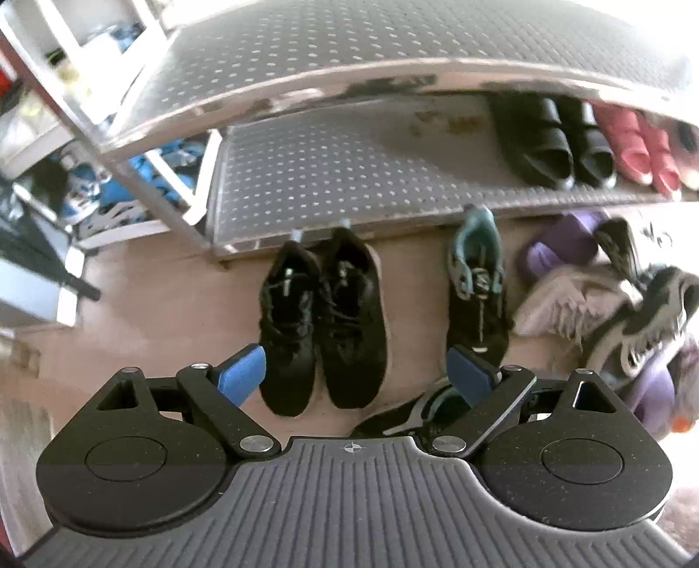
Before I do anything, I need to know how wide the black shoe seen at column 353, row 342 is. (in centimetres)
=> 8.1 centimetres
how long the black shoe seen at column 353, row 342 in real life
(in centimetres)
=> 24.0 centimetres
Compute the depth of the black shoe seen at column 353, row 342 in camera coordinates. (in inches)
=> 16.2 inches
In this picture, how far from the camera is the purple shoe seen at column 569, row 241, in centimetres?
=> 42.7 centimetres
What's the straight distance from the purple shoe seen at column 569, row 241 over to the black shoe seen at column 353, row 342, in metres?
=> 0.364 metres
